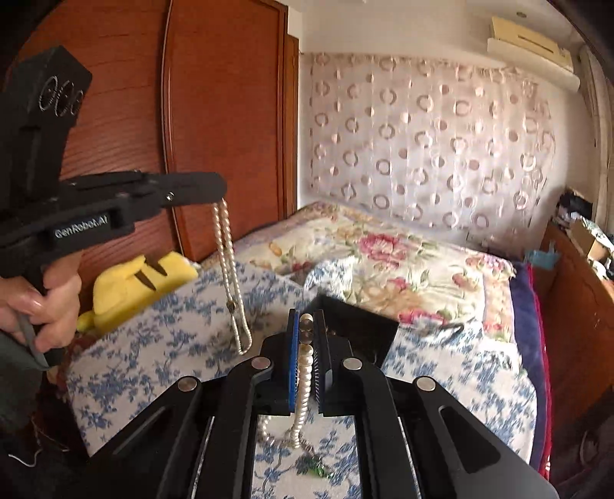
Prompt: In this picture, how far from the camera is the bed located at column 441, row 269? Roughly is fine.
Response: It's about 101 cm away.

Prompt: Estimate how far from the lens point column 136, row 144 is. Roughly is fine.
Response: 63 cm, roughly.

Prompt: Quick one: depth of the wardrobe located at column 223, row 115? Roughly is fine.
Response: Depth: 88 cm.

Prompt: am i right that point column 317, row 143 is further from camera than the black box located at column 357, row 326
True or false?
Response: true

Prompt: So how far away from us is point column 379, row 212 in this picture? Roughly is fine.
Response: 211 cm, roughly.

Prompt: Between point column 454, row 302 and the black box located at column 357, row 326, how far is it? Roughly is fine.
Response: It comes to 70 cm.

